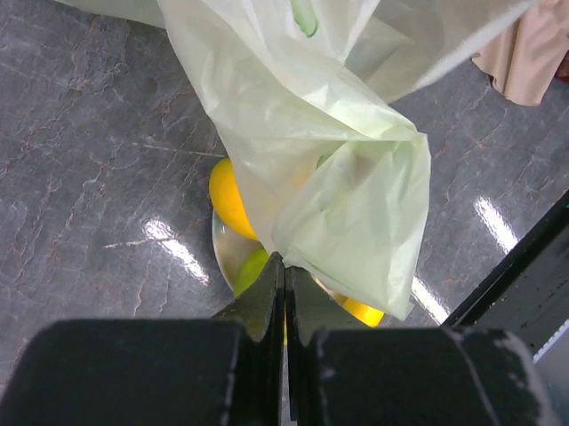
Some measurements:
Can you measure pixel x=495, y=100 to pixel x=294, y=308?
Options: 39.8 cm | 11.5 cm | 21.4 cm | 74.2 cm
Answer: 39.8 cm
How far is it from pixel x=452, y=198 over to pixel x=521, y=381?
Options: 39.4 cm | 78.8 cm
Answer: 39.4 cm
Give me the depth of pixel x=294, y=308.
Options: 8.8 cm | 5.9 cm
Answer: 8.8 cm
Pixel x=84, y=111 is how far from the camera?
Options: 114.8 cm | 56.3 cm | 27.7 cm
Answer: 27.7 cm
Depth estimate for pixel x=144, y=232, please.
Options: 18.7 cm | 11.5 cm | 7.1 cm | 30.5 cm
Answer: 30.5 cm
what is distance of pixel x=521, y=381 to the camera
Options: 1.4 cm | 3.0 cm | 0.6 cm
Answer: 3.0 cm
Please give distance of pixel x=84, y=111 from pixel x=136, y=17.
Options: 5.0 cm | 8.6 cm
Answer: 8.6 cm
